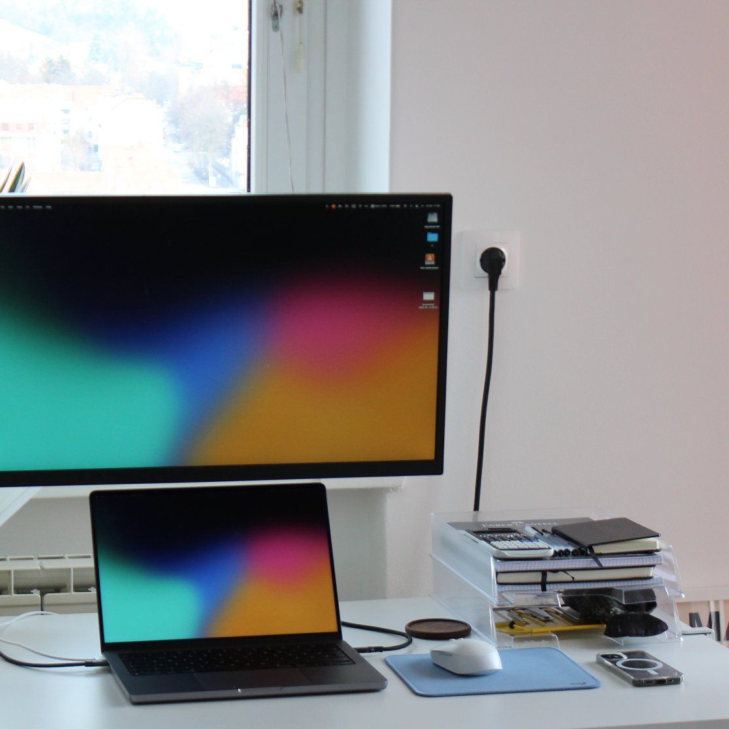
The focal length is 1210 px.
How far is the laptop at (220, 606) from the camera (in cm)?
151.9
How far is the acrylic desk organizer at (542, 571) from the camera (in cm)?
164.4
